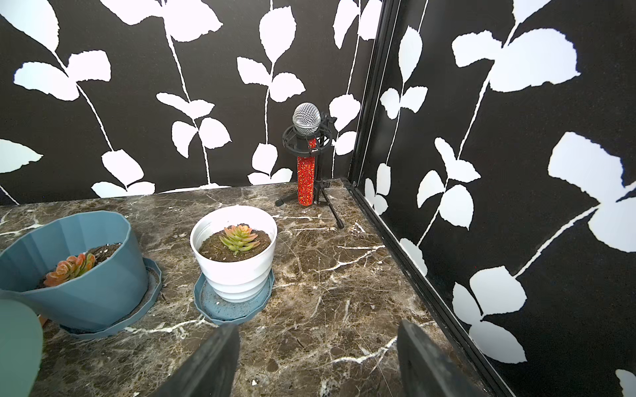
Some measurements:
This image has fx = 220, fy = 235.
**is the white pot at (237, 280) more right than the gripper fingers
Reply YES or NO.**
NO

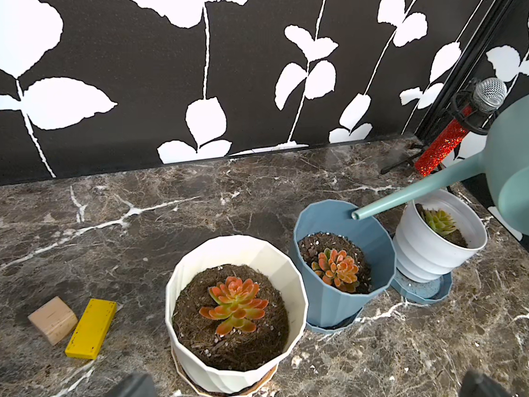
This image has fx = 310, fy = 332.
**is the blue pot at (326, 215) more right than the gripper fingers
Reply YES or NO.**
YES

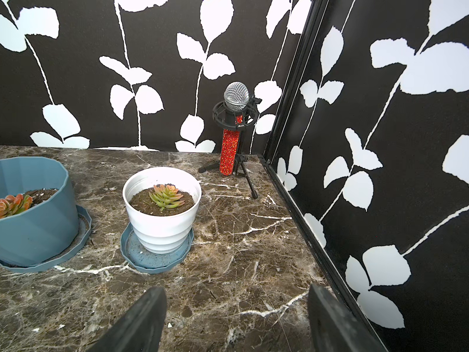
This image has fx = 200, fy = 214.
**is the blue saucer at (151, 263) more right than the gripper fingers
Reply YES or NO.**
NO

